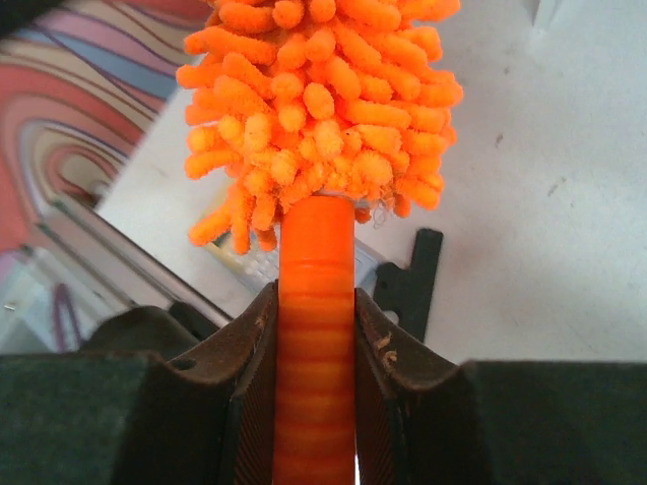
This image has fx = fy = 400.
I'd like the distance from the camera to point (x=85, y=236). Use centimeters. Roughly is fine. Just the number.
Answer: 42
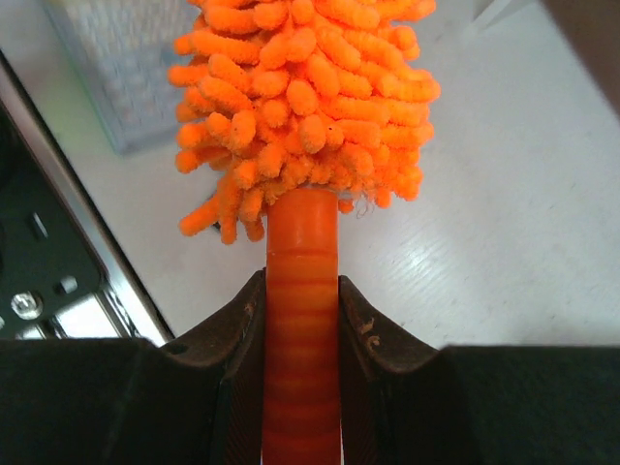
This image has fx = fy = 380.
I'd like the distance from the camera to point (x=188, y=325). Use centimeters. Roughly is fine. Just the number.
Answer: 22
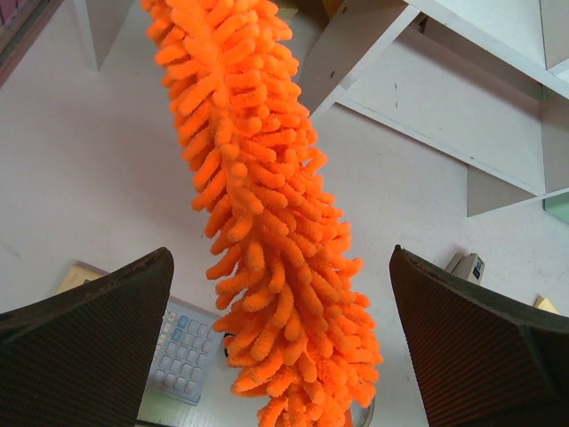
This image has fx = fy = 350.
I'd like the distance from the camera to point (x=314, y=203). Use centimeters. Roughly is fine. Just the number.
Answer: 19
